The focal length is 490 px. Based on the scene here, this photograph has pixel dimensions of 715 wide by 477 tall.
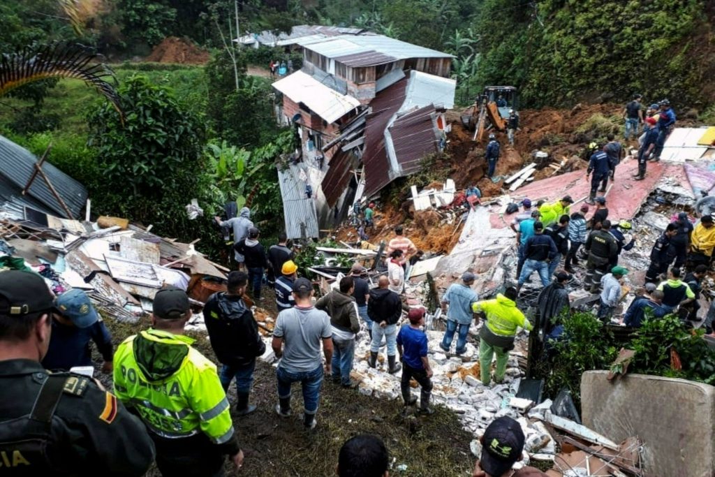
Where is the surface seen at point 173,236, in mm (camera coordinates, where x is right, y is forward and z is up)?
(-4135, 11078, 47)

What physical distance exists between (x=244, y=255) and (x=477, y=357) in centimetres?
441

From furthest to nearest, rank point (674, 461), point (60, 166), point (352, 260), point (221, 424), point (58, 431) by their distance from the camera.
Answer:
point (352, 260) → point (60, 166) → point (674, 461) → point (221, 424) → point (58, 431)

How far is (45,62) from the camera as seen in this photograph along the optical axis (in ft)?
24.8

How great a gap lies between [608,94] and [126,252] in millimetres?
18771

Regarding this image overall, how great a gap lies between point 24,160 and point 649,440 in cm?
1140

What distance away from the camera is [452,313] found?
7.41 m

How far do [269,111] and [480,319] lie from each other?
22407 mm

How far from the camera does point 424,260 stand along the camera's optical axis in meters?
12.2

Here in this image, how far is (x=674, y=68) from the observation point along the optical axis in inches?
687

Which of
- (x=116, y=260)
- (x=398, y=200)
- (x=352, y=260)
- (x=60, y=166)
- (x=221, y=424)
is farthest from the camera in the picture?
(x=398, y=200)

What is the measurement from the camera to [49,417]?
1744 mm

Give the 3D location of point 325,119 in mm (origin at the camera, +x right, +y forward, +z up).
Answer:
(-1444, 22406, 5427)

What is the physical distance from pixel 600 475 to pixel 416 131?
1394 cm

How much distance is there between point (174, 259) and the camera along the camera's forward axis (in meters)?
9.36

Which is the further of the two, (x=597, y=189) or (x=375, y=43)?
(x=375, y=43)

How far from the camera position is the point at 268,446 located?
4.75 m

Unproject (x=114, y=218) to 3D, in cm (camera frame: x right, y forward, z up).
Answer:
(-480, 972, 40)

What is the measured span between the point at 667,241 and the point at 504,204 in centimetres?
467

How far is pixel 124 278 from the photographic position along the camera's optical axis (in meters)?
7.94

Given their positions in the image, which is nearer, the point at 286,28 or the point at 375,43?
the point at 375,43

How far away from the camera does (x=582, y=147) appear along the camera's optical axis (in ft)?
51.2
